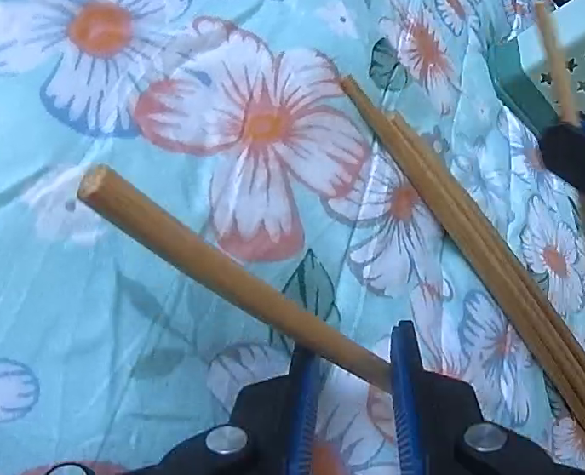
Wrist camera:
Depth estimate for the spot at pixel <128, 217>, please. I need it in mm.
81 mm
Could you tell me how far apart the spot at pixel <43, 56> and the spot at pixel <157, 94> really are? I need it in mm.
31 mm
the spot at pixel <226, 294> further from lens than the spot at pixel <571, 264>
no
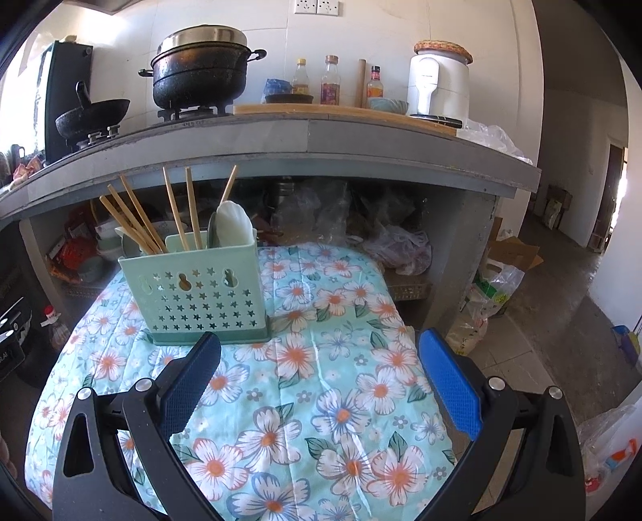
Depth estimate for the spot at pixel <247, 395>, please. I need it in mm.
243 mm
Could you tell me how far apart the spot at pixel <247, 395> and the spot at pixel <425, 379> really are? I need it in mm.
228 mm
the spot at pixel <493, 281> further from lens than the spot at pixel <485, 426>
yes
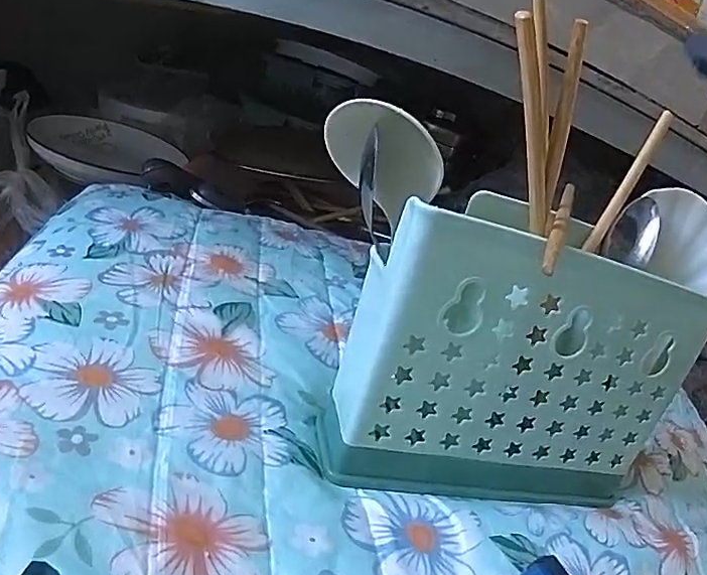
Depth estimate for the spot at pixel <450, 228>, please. I need it in mm.
240 mm
Could you tell me how far apart the spot at pixel <459, 279> and the spot at pixel <158, 499> really are? I need it in mm.
153 mm
the spot at pixel <459, 279> further from lens than the spot at pixel <255, 266>
no
